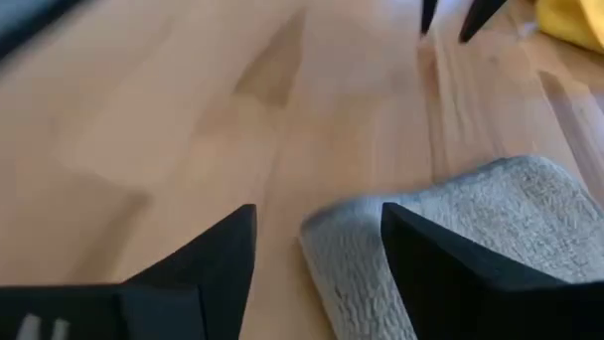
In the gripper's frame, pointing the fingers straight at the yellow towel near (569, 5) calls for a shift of 23.3 cm right and 8.6 cm up.
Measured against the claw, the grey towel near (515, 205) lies right.
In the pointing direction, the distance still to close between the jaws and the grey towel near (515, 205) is 4.4 cm.
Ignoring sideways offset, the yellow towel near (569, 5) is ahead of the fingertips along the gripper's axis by 21.6 cm.
